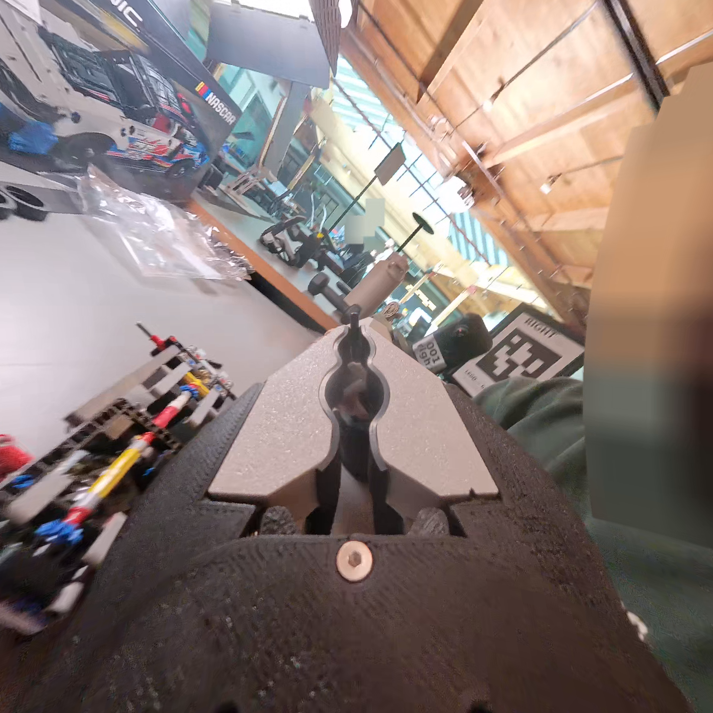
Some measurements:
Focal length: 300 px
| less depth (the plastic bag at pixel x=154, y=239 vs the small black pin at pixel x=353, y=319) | small black pin |
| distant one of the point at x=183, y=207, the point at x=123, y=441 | point at x=183, y=207 |
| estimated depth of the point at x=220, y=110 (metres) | 0.532 |
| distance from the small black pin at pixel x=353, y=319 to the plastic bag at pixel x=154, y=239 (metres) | 0.472 |
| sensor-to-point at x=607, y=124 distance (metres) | 2.817 |
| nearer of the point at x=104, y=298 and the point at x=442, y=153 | point at x=104, y=298 |
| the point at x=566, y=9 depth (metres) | 2.371 |
